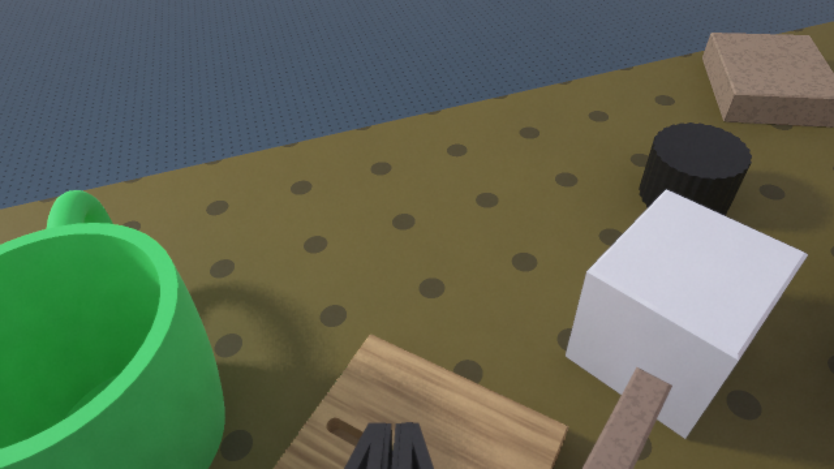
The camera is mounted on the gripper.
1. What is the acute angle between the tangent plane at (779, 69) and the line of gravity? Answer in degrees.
Approx. 90 deg
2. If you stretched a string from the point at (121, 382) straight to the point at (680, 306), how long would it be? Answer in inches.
Approx. 5.6 inches
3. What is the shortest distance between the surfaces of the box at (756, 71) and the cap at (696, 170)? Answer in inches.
Approx. 1.8 inches
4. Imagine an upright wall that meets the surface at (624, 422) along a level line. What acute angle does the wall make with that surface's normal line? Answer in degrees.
Approx. 0 deg
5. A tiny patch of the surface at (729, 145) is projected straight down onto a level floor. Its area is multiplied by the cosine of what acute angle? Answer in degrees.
Approx. 0 deg
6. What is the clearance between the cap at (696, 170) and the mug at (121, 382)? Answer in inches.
Approx. 7.3 inches
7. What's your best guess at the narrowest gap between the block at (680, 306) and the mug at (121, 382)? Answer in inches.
Approx. 4.4 inches
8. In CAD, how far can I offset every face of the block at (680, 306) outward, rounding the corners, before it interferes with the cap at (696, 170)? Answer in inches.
Approx. 1.5 inches
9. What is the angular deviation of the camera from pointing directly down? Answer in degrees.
Approx. 44 deg
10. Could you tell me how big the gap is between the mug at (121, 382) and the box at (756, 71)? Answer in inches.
Approx. 10.4 inches
